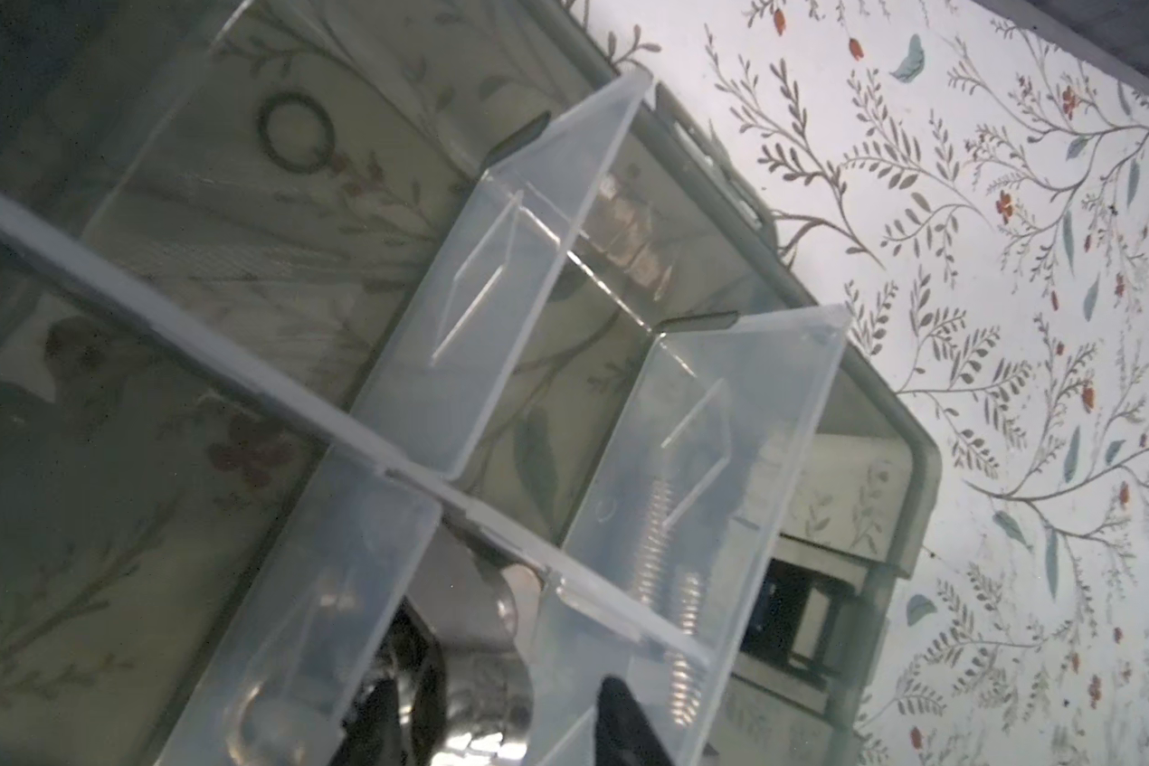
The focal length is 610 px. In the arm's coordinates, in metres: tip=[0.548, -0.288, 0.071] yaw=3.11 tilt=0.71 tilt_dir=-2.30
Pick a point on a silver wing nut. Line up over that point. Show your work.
Silver wing nut: pixel (483, 713)
Where the gripper would land: (462, 693)
Offset right in the image ≈ 0.004 m
Offset up in the image ≈ -0.004 m
Image right, in the arm's axes = (cos(yaw), sin(yaw)) = (cos(3.11), sin(3.11)) = (-1.000, 0.032)
Image up, in the arm's axes = (-sin(yaw), cos(yaw)) = (-0.032, -1.000)
Move = offset right × image right + offset up × image up = 0.004 × (-1.000, 0.032) + (-0.004) × (-0.032, -1.000) = (-0.004, 0.004) m
Target = tip + move = (0.548, -0.288) + (-0.004, 0.004) = (0.544, -0.284) m
Distance to move = √((-0.004)² + 0.004²) = 0.006 m
Lined up already (within 0.02 m)? 0.006 < 0.02, so yes
